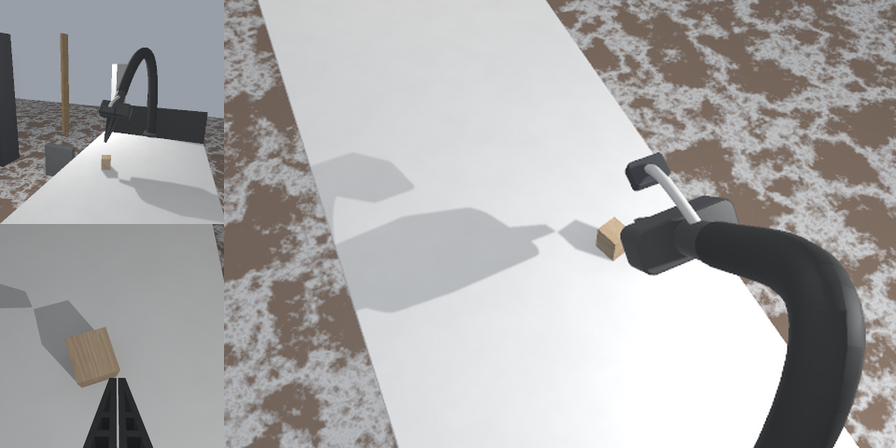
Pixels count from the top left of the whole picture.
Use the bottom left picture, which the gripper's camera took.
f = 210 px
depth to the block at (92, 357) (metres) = 0.170
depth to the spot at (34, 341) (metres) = 0.219
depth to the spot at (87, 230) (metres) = 0.269
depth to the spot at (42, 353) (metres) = 0.215
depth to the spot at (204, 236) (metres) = 0.276
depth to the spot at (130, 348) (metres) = 0.222
